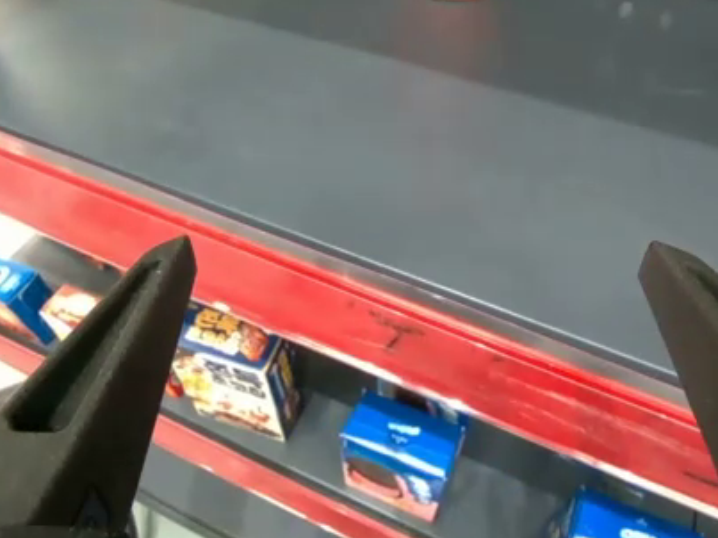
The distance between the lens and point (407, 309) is 0.267 m.
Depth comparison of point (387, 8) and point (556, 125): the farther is point (387, 8).
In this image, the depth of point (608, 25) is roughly 0.373 m.
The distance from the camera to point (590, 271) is 0.264 m.
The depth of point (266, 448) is 0.611 m.
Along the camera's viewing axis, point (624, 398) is 0.245 m out.
